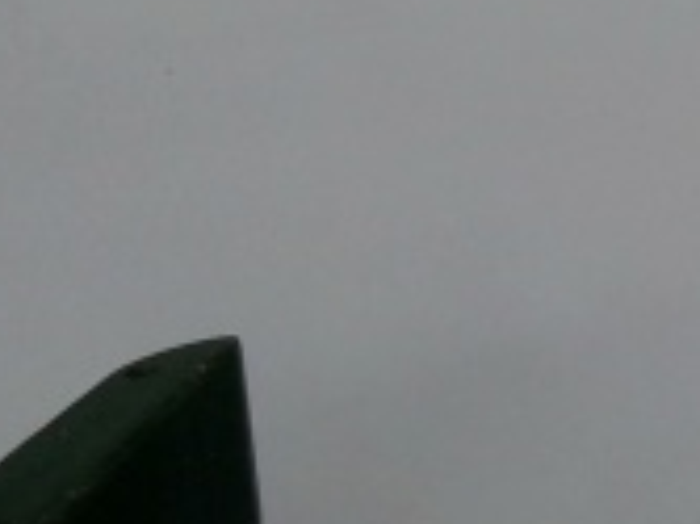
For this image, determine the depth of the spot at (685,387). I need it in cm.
approximately 20.8 centimeters

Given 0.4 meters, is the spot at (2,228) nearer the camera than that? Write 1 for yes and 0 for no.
1

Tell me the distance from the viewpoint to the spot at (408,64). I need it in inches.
approximately 12.6 inches

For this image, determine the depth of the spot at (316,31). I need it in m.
approximately 0.341 meters

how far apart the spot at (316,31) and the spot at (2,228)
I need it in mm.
approximately 129 millimeters

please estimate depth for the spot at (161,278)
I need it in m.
approximately 0.252 meters

